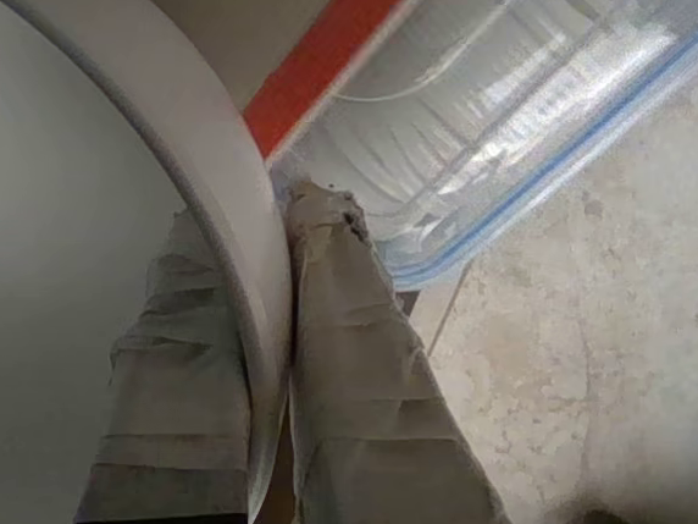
For this image, determine the depth of the spot at (536, 522). Round it.
Answer: Looks like 75 centimetres.
From where this photo was taken, how far away is the spot at (431, 255)? Round it.
Answer: The spot at (431, 255) sits about 36 centimetres away.
What's the depth of the spot at (696, 479) in this frame? Round it.
Answer: The depth is 69 centimetres.
How far is the spot at (458, 324) to the spot at (696, 479)? Round it.
Answer: Just about 22 centimetres.
If I'm looking through this camera, how far away is the spot at (502, 88)? Round it.
Answer: The depth is 33 centimetres.
Tell me if the spot at (539, 396) is beyond 150 centimetres from the camera. Write 1 for yes and 0 for no.
Answer: 0
The spot at (536, 522) and the spot at (539, 396): distance? Round it.
Answer: Approximately 13 centimetres.
